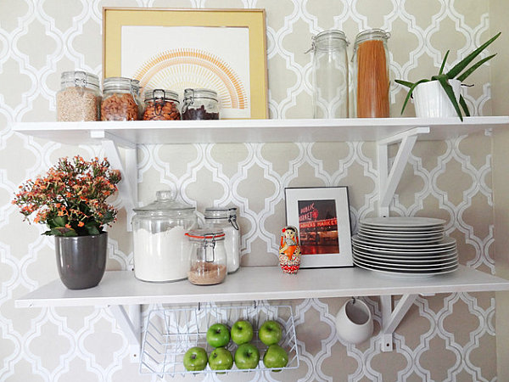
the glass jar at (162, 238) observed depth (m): 1.38
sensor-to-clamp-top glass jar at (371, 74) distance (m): 1.39
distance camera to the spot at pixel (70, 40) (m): 1.55
